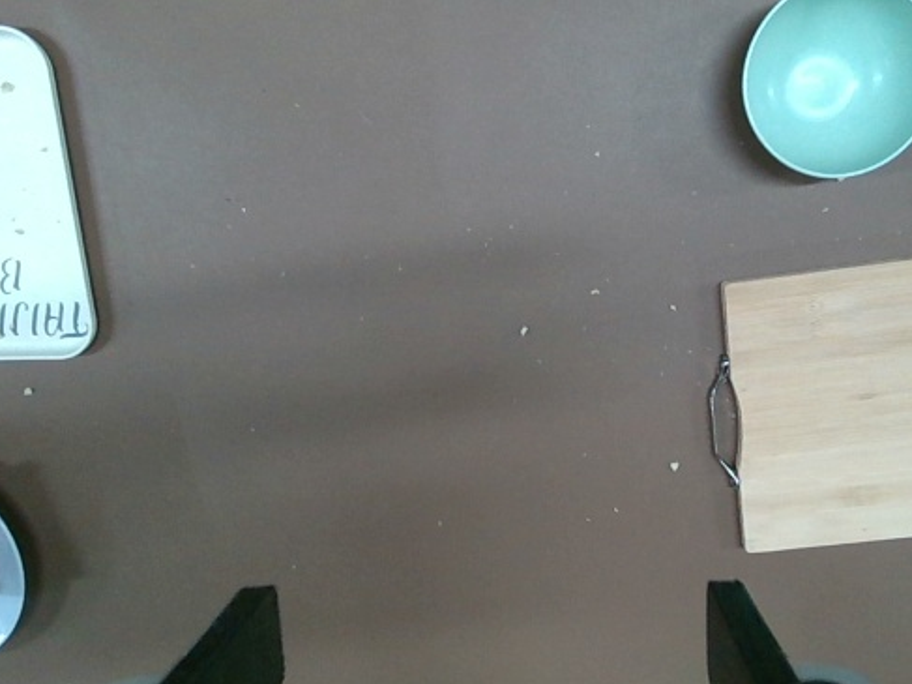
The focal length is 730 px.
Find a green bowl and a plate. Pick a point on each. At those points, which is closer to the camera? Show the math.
Green bowl: at (845, 57), depth ≈ 52.4 cm
Plate: at (17, 300), depth ≈ 60.8 cm
Depths: 52.4 < 60.8
Closer: green bowl
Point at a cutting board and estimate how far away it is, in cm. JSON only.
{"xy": [890, 403], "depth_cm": 58.4}
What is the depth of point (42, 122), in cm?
57.2
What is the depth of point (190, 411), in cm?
62.8
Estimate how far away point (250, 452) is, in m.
0.634
